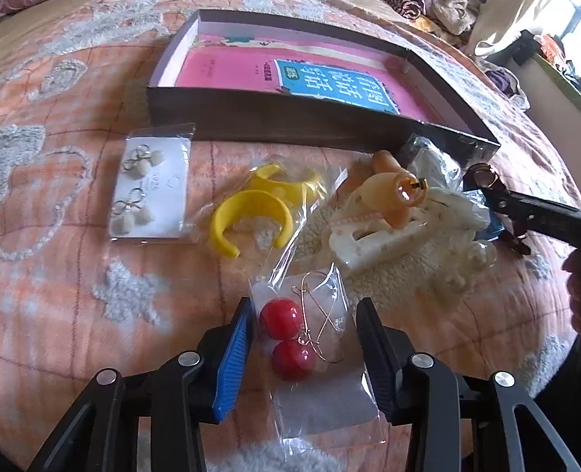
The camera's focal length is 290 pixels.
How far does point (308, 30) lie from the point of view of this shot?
11.7 inches

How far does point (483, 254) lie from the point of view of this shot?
5.4 inches

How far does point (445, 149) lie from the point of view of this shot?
8.1 inches

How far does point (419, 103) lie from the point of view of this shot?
11.3 inches

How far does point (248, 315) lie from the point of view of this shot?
4.3 inches

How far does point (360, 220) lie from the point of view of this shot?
5.6 inches

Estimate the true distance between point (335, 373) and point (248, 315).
1.7 inches

